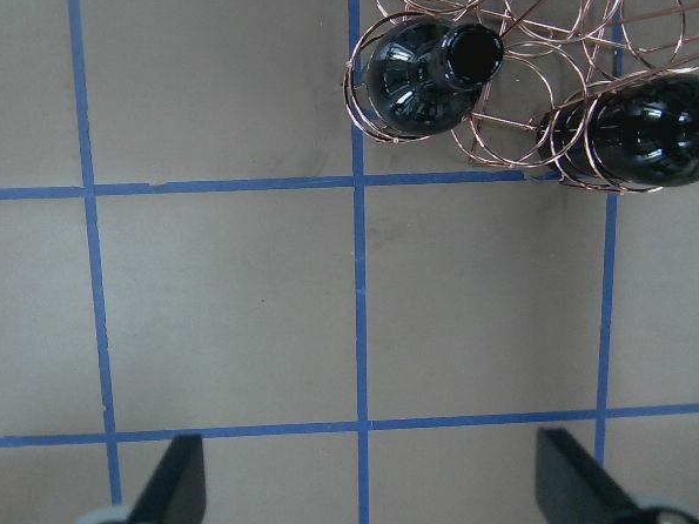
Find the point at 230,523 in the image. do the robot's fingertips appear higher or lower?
higher

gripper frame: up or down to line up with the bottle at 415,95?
up

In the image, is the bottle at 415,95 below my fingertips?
no

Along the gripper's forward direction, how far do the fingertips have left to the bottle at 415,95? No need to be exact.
7 inches

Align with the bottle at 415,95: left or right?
right

